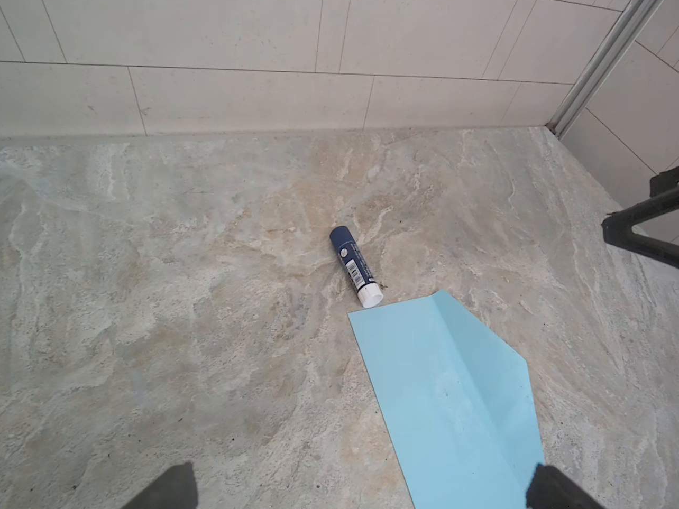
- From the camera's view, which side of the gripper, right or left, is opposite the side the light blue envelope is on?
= left
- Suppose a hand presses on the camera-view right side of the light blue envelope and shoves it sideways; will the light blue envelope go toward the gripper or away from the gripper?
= toward the gripper
